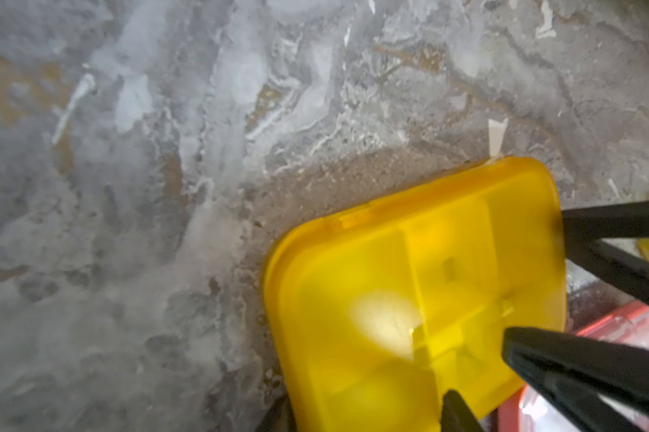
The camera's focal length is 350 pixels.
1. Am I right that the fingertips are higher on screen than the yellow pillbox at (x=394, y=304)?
no
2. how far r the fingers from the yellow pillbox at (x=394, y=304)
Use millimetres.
32 millimetres
